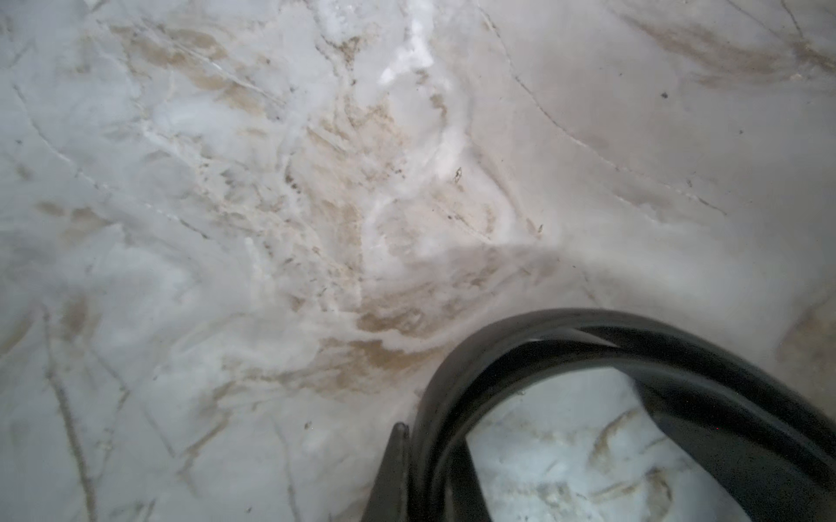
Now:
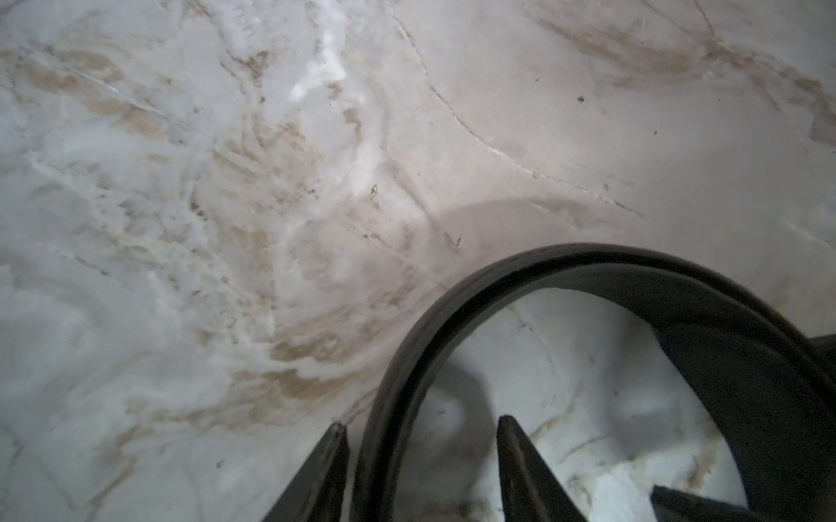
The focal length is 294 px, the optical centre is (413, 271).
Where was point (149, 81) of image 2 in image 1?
[250, 60]
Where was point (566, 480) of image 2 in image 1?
[645, 473]
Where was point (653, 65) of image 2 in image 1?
[739, 65]
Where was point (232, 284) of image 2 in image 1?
[322, 255]
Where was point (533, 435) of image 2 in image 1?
[612, 425]
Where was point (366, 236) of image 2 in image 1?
[450, 217]
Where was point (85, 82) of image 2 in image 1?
[192, 59]
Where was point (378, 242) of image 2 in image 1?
[462, 224]
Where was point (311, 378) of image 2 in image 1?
[396, 350]
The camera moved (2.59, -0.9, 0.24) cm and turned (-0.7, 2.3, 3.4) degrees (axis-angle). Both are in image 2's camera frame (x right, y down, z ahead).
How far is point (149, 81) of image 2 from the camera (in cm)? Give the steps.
In image 1: (250, 60)
Lens distortion: small, but non-square pixels can throw off triangulation
Estimated depth: about 11.3 cm
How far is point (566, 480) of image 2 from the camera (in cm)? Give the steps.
In image 1: (645, 473)
Lens distortion: small, but non-square pixels can throw off triangulation
Estimated depth: about 10.0 cm
